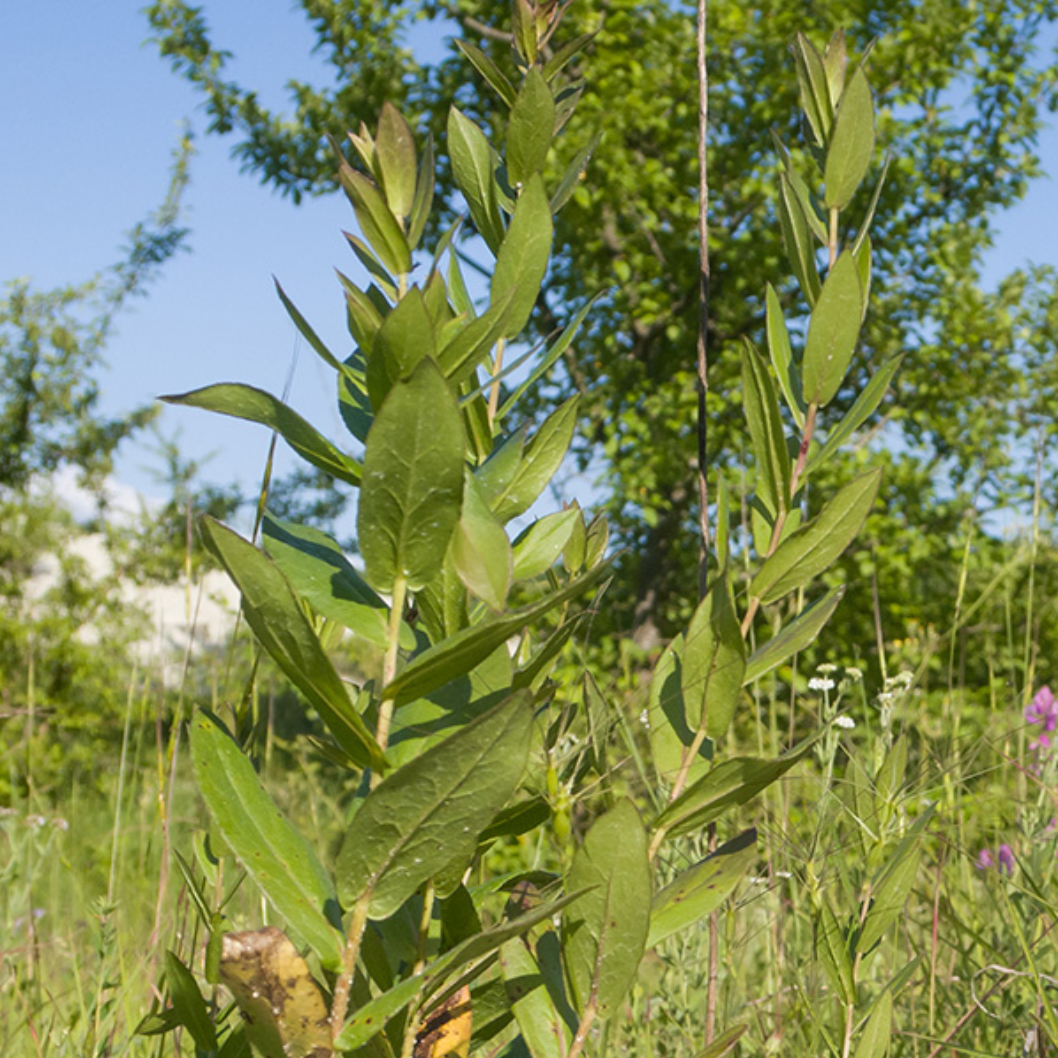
Please compute the straight-line distance between the leaf with yellow spot at (283, 1016) and the green leaf at (262, 839). In cm, please.
4.8 cm
At what distance from the camera does the leaf with yellow spot at (283, 1016) appear in cm?
53.0 cm
